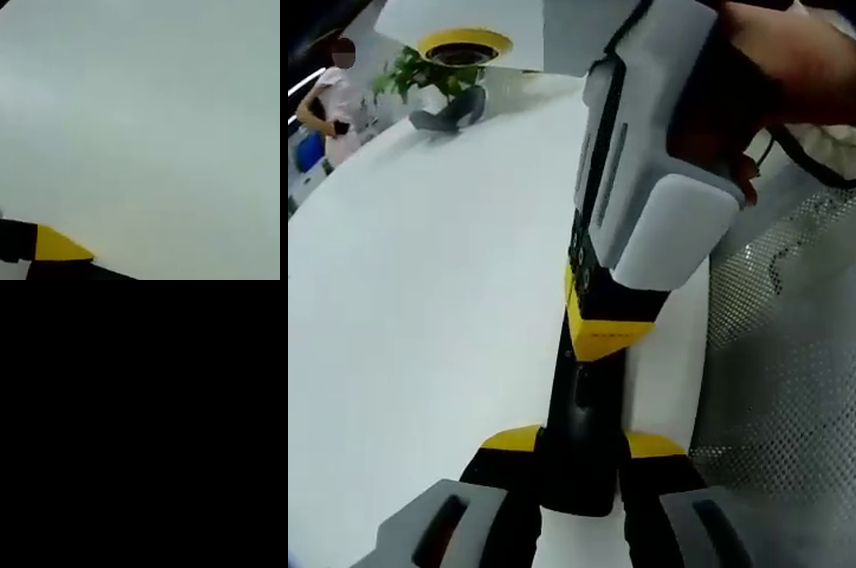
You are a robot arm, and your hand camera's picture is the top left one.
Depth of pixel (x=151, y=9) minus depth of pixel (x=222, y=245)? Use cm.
Approx. 13 cm

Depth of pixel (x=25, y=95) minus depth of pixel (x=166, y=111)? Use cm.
Approx. 7 cm

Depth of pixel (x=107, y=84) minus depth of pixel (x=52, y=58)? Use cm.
Approx. -6 cm

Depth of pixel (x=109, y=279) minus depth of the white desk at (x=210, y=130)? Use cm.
Approx. -4 cm

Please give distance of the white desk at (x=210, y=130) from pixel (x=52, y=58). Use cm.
Approx. 22 cm

